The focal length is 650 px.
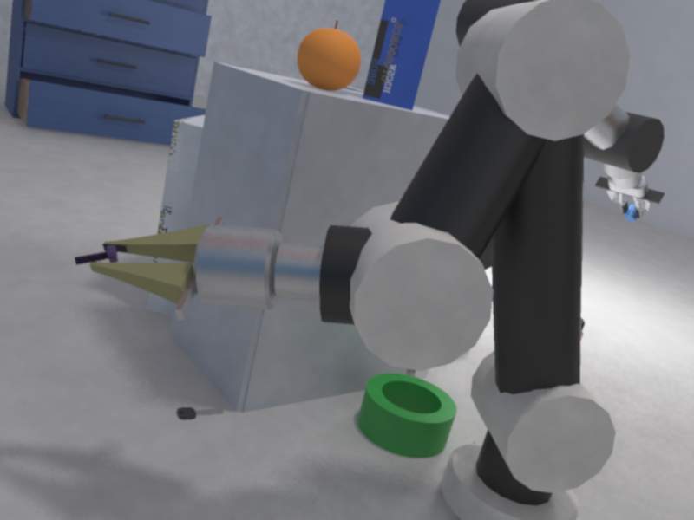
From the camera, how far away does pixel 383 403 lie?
763mm

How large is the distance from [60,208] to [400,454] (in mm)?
930

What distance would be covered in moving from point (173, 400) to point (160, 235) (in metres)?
0.256

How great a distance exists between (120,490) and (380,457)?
11.35 inches

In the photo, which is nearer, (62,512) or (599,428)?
(62,512)

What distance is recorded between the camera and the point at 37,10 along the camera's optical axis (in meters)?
1.942

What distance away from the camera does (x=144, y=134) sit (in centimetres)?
215.2

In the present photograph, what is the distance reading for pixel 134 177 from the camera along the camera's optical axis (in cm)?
171.7

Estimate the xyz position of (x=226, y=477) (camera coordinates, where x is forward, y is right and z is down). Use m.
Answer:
(0.646, -0.120, 0.217)

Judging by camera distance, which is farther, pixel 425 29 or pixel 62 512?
pixel 425 29

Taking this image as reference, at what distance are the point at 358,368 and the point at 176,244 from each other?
1.217ft

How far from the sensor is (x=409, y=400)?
839mm

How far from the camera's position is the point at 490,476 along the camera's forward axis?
2.194ft

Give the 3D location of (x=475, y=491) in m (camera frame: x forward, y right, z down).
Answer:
(0.659, 0.132, 0.237)

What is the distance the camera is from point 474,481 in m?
0.676

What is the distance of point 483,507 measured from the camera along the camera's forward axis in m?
0.643

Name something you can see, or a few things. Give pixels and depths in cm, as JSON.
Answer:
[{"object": "key", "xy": [193, 412], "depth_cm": 73.3}, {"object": "bolt", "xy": [97, 256], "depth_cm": 56.8}]
